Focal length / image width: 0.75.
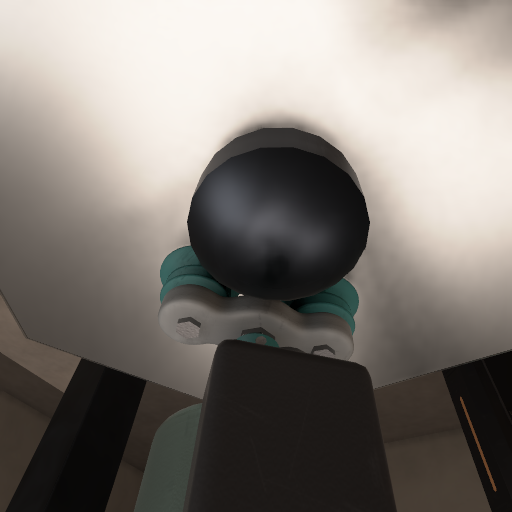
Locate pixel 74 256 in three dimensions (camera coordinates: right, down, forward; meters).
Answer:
(-0.071, 0.000, 0.150)

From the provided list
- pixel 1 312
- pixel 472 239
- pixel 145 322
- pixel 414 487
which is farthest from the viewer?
pixel 414 487

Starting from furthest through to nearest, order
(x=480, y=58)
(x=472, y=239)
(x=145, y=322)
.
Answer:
(x=145, y=322), (x=472, y=239), (x=480, y=58)

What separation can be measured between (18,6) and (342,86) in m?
0.089

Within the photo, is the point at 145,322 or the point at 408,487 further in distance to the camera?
the point at 408,487

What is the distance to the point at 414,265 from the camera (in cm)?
14.3

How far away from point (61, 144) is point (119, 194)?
0.075ft

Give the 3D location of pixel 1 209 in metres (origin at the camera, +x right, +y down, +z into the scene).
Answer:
(-0.092, -0.017, 0.139)

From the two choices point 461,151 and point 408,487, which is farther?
point 408,487

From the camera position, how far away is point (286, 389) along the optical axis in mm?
69

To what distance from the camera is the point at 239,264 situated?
0.371 feet

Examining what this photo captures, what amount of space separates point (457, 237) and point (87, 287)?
143 mm

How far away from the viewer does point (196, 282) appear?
135 millimetres

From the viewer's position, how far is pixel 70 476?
343 millimetres

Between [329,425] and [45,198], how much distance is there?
0.121 m

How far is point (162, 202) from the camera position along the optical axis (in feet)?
0.439

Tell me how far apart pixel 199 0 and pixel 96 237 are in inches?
3.42

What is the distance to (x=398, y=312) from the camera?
15.8cm

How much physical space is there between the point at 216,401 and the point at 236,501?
1.5 cm

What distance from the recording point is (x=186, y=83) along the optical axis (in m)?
0.110

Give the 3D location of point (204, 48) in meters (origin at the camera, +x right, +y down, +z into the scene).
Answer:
(-0.014, -0.056, 0.105)

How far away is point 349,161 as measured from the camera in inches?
4.77
